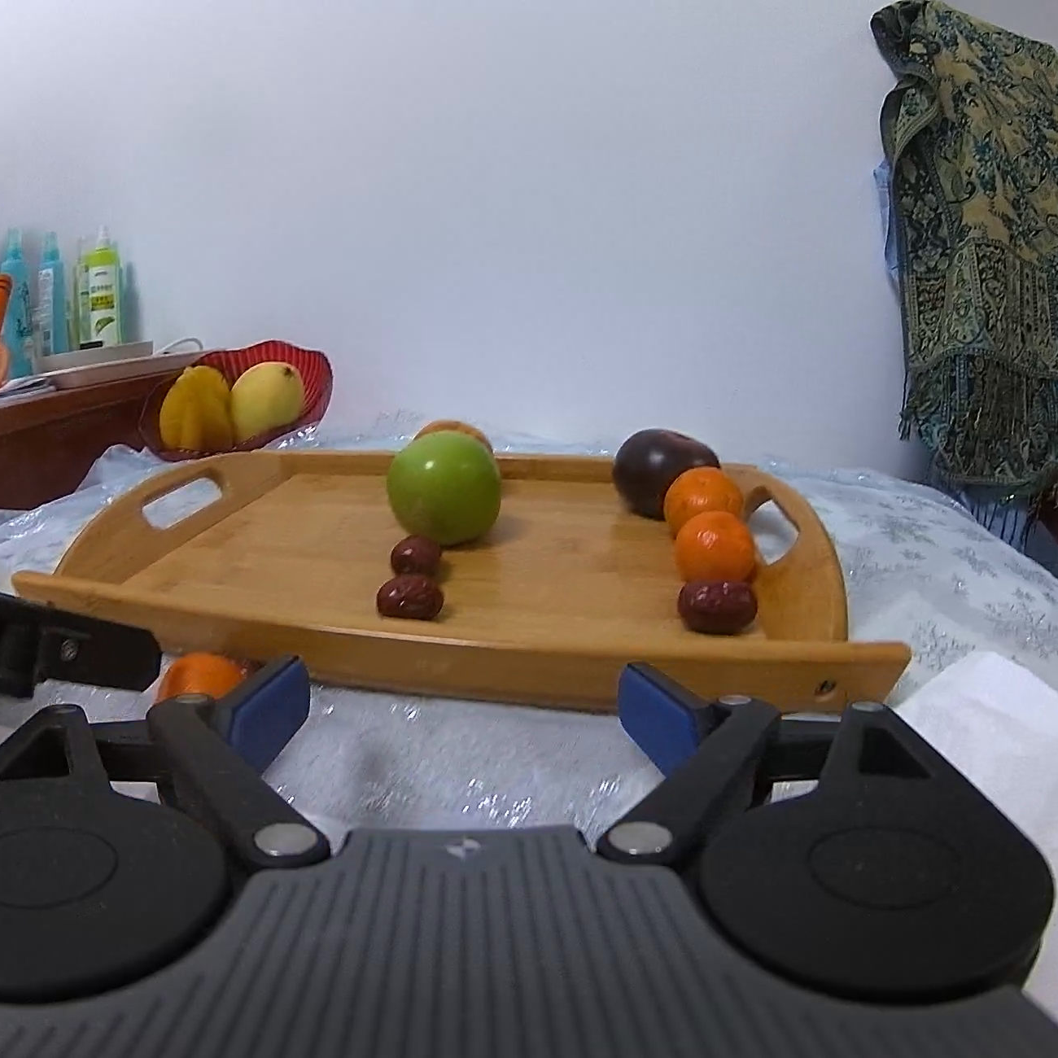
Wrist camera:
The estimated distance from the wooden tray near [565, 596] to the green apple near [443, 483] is eighty-one millimetres.
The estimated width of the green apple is fifty-six millimetres.
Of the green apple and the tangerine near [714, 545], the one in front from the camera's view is the tangerine.
